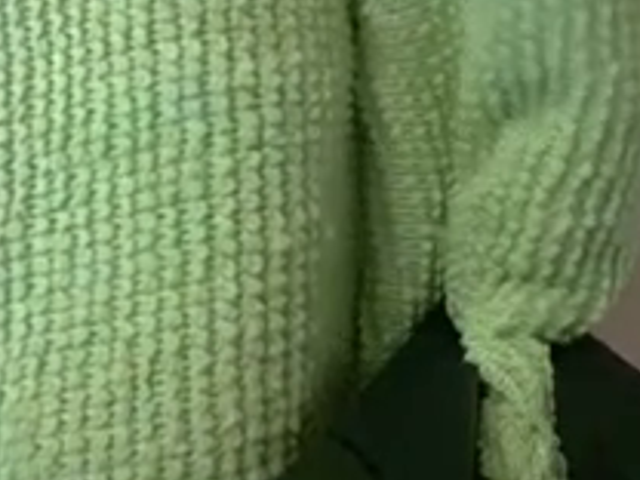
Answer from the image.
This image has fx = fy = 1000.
Work out how far the towel at (515, 435) is from the camera's viewpoint. Reply in plain English.

Maybe 3.2 inches.

Work out how far point (56, 370) is from the camera's viewpoint. Reply in plain English.

Maybe 3.9 inches.

Work out how far point (355, 50) is from the camera's viewpoint. Reply in plain English.

Maybe 4.1 inches.

Work out how far point (318, 149) is from the camera's viewpoint. Reply in plain English.

Maybe 3.9 inches.

Work out how far point (312, 460) is from the camera's viewpoint. Reply in plain English.

Maybe 2.8 inches.

Work out how far point (235, 386) is from the camera's viewpoint. Reply in plain English.

Maybe 3.8 inches.

the depth at point (456, 352)? Reply in plain English.

It's about 3.6 inches away.

I want to know how far point (146, 195) is from the camera. Reply in plain English.

It's about 3.9 inches away.

